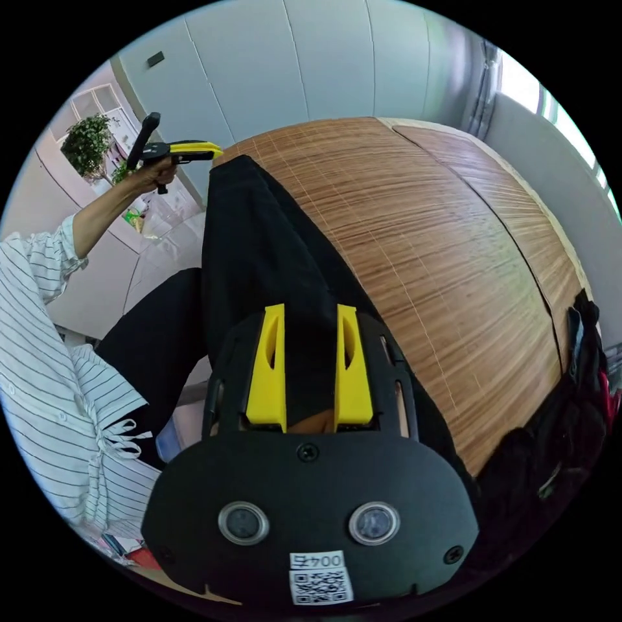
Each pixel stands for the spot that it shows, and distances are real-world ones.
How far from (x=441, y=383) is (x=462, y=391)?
0.047 metres

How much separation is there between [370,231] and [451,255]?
168 mm

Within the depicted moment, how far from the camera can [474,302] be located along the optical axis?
248 millimetres

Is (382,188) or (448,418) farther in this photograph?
(382,188)

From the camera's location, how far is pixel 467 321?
9.48 inches

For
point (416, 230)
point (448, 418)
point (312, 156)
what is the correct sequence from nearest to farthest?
point (448, 418)
point (416, 230)
point (312, 156)

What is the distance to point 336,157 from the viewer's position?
40.1 centimetres

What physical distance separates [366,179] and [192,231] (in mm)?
1463

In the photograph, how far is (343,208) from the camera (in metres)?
0.330

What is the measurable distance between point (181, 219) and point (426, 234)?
1865 mm

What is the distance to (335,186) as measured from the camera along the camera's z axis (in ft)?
1.163

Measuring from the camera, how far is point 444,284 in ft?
0.861

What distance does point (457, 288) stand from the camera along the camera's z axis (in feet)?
0.847

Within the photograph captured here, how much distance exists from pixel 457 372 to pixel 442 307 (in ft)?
0.357

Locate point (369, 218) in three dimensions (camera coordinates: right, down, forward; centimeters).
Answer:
(11.4, -19.4, 31.6)

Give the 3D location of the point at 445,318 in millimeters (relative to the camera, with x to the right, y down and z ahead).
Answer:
(217, 3, 247)

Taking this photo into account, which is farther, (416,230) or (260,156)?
(260,156)

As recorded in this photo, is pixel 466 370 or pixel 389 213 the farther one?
pixel 389 213

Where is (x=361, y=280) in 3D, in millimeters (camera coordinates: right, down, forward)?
(79, -58, 278)

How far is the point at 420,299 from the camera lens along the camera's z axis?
0.260 m

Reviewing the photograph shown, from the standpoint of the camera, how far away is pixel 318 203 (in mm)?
341

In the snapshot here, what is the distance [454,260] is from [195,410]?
3.998ft

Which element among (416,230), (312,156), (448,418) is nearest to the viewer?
(448,418)
